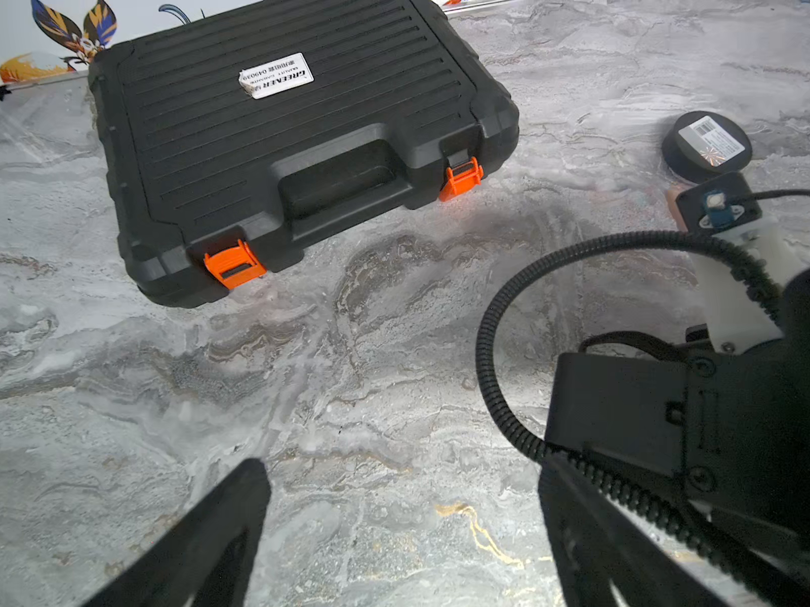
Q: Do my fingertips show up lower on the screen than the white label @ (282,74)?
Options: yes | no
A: yes
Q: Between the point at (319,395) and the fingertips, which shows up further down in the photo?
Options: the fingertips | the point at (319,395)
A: the fingertips
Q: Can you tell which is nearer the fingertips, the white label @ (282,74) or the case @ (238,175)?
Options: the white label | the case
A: the case
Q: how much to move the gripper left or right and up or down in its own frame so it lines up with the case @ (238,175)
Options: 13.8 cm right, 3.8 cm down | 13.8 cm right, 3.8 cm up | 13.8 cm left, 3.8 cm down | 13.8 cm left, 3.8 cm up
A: 13.8 cm left, 3.8 cm up
